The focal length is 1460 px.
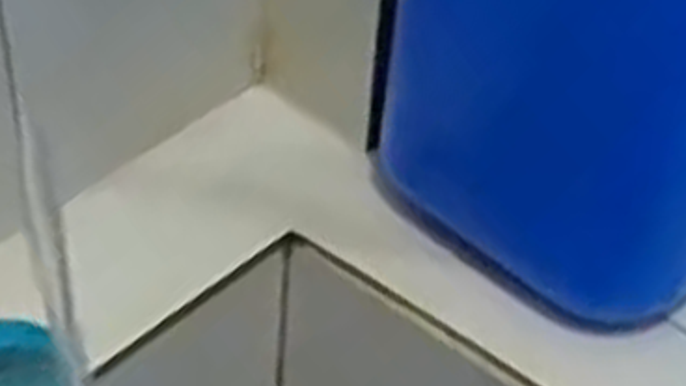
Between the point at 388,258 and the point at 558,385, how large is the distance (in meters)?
0.099

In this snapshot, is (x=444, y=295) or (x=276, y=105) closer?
(x=444, y=295)

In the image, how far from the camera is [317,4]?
69.9 cm

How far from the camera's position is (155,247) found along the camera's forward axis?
0.704 m

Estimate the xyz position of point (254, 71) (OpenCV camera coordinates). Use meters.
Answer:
(-0.044, -0.061, 0.740)

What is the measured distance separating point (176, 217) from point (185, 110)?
51 mm

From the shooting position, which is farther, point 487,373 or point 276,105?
point 276,105

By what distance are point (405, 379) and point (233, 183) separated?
0.123m

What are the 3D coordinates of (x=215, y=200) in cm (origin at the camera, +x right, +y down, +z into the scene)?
(-6.0, 0.4, 69.4)

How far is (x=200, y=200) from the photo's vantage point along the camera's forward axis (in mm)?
695

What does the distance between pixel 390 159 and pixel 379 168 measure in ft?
0.080

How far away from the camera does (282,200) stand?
2.247 ft

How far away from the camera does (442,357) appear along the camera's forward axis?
2.123 feet

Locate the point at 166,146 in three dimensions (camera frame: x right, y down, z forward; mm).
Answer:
(-84, -22, 701)

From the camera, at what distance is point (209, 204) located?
2.280 ft

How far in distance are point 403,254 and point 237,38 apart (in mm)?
136

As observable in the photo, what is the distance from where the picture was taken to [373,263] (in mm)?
662

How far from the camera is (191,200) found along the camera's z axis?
27.42 inches

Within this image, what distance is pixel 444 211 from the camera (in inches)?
25.81

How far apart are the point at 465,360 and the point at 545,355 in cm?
3.6

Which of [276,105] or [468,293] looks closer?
[468,293]
